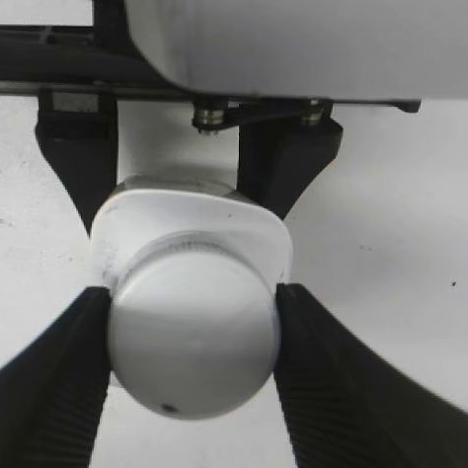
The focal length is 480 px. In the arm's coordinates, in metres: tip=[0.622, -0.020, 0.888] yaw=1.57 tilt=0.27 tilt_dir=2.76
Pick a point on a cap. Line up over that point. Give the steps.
Cap: at (191, 341)
Spot straight below the gripper: (193, 320)
Error right in the image ≈ -0.003 m
Error up in the image ≈ 0.004 m
Image right, in the arm's axes = (cos(yaw), sin(yaw)) = (cos(1.57), sin(1.57)) = (0.001, 1.000)
Image up, in the arm's axes = (-sin(yaw), cos(yaw)) = (-1.000, 0.001)
Move = error right * image right + error up * image up = -0.003 * (0.001, 1.000) + 0.004 * (-1.000, 0.001) = (-0.004, -0.003) m
Goal = tip + move = (0.622, -0.020) + (-0.004, -0.003) = (0.618, -0.023) m
Length of the move = sqrt((-0.004)^2 + (-0.003)^2) = 0.005 m
Lined up already (within 0.02 m)? 0.005 < 0.02, so yes
